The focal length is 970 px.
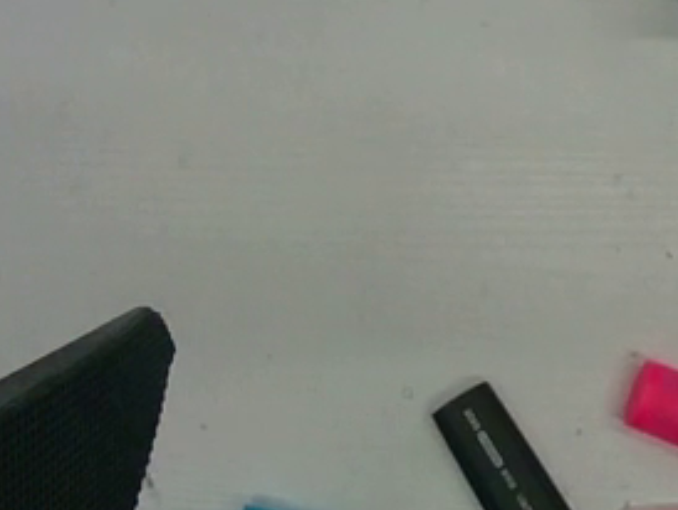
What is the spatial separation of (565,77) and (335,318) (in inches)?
5.03

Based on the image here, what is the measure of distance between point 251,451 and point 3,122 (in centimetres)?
15.2

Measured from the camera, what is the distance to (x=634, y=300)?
1.168ft

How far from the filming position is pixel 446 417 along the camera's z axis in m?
0.347

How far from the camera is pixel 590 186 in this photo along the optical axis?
36.1cm

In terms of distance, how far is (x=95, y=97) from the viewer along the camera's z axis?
0.378 m

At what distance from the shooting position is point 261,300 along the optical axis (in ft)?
1.201

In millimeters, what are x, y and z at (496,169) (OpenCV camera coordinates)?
(60, -33, 365)

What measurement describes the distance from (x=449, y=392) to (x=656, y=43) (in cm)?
15.9

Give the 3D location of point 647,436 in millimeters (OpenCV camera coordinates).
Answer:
(115, 69, 351)

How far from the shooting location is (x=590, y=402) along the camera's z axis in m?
0.354

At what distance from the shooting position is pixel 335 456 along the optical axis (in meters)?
0.358

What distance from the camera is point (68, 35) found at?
0.381 m

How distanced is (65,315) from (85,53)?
0.322 ft

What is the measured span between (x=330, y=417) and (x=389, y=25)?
150 mm

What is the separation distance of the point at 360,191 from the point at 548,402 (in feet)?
0.347

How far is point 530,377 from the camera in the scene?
14.02 inches

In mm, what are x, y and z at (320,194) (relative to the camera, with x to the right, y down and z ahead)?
(-6, -23, 368)
